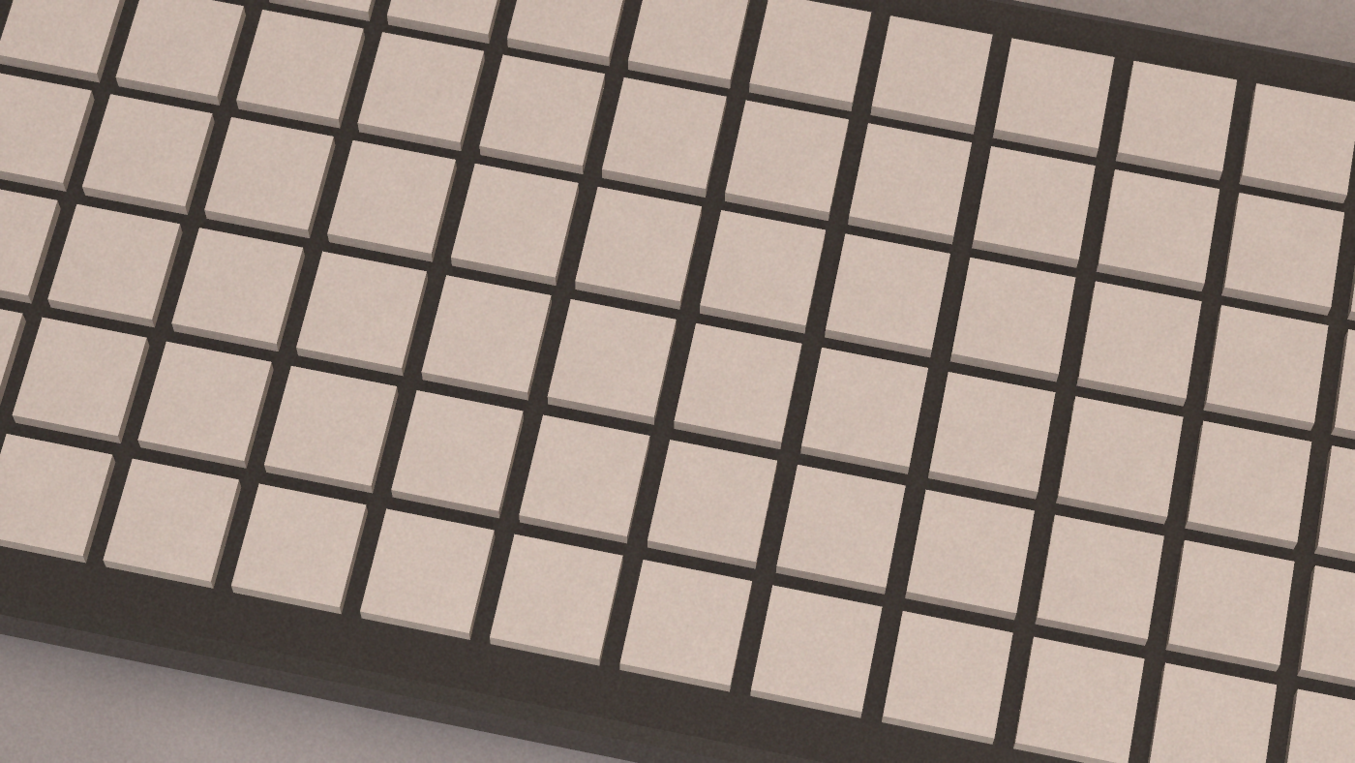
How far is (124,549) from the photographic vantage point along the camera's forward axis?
484mm

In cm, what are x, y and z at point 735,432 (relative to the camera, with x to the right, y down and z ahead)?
(0.8, 0.7, 49.2)

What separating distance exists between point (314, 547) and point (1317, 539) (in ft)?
0.476

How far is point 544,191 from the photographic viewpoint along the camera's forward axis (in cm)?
50.7

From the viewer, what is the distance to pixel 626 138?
1.675 ft

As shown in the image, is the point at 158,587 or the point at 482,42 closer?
the point at 158,587

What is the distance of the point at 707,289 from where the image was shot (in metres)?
0.501

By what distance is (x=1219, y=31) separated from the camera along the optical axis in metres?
0.538

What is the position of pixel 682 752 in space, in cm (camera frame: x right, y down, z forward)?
(0.1, 5.3, 47.9)

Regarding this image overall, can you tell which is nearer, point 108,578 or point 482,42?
point 108,578

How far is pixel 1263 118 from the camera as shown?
51.3 cm

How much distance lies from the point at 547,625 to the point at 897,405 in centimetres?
6.1

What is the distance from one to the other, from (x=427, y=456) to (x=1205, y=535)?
0.374 ft

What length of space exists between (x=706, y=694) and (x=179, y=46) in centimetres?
13.0

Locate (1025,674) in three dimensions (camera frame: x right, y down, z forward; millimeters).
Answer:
(50, 42, 481)

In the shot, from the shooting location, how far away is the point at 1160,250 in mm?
504

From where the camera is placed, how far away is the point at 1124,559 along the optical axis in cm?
48.5

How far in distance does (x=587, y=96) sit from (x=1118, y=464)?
3.87 inches

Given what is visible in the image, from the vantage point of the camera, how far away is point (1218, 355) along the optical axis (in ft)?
1.632

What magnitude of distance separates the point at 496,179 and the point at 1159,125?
0.101 metres
